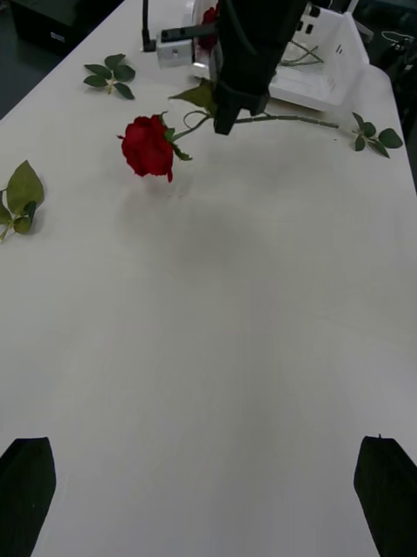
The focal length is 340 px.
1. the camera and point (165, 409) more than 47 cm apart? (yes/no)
No.
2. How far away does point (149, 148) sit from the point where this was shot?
42.8 cm.
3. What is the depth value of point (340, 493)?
34.0 cm.
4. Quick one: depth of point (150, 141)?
42.4 cm.
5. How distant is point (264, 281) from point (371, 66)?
87.6 cm.
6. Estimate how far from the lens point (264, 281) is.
46.2 cm.
